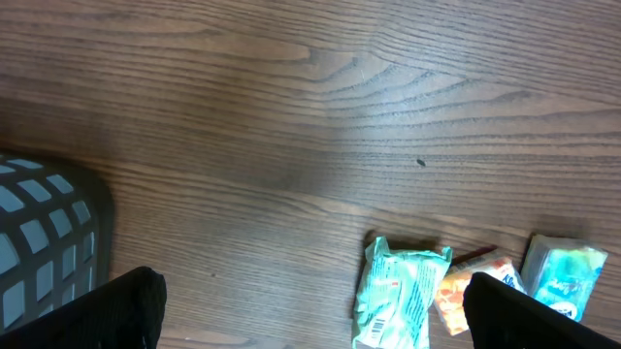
> closer one? pixel column 464, row 60 / pixel column 113, row 247
Pixel column 464, row 60.
> Distance, pixel column 23, row 31 to pixel column 227, row 249? Roughly is fine.
25 centimeters.
> Tell me the distance from the viewpoint to pixel column 227, row 249. Roughly is fine.
30 centimeters.
> Depth to pixel column 504, row 270, please. Roughly is fine.
28 centimeters.
> How far does the camera sit from pixel column 23, row 31? Roughly is fine.
25 centimeters.
> Estimate the distance from the camera to pixel column 141, row 114. Roughly is fine.
27 centimeters.
> 64 centimeters: is pixel column 335, row 255 farther than that from the camera?
No.
